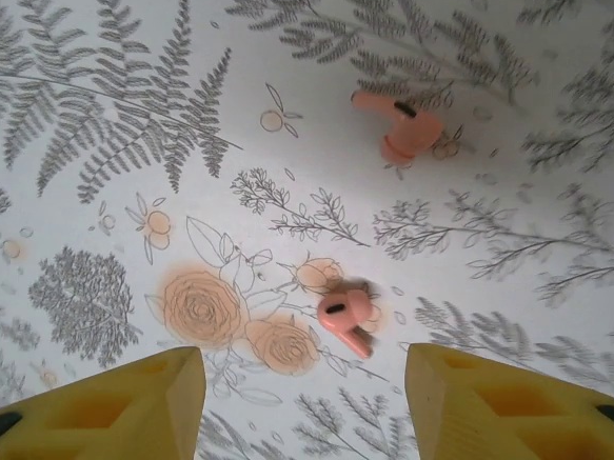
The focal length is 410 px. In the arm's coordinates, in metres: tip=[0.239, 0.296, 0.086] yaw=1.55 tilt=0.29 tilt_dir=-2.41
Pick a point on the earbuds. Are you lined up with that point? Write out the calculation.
Earbuds: at (344, 316)
Spot straight below the gripper: (340, 253)
Offset right in the picture ≈ 0.002 m
Offset up in the picture ≈ -0.022 m
Picture right, in the arm's axes = (cos(yaw), sin(yaw)) = (cos(1.55), sin(1.55)) = (0.021, 1.000)
Picture up, in the arm's axes = (-sin(yaw), cos(yaw)) = (-1.000, 0.021)
Move = offset right · picture right + offset up · picture up = 0.002 · (0.021, 1.000) + (-0.022) · (-1.000, 0.021) = (0.022, 0.002) m
Goal = tip + move = (0.239, 0.296) + (0.022, 0.002) = (0.261, 0.298) m
Length of the move = √(0.022² + 0.002²) = 0.022 m
Lined up (within 0.02 m)? 0.022 ≥ 0.02, so no
